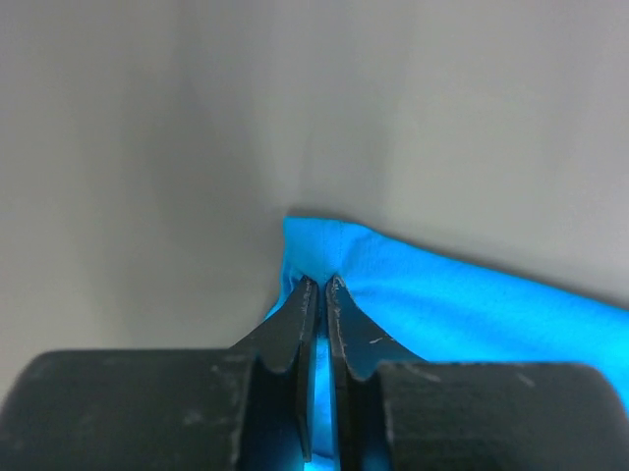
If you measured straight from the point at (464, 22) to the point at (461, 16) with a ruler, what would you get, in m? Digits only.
0.002

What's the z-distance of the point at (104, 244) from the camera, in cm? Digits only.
13.7

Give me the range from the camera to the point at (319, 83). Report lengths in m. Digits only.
0.129

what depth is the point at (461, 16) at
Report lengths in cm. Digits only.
12.8

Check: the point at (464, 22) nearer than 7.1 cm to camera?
no

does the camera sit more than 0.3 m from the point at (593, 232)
no

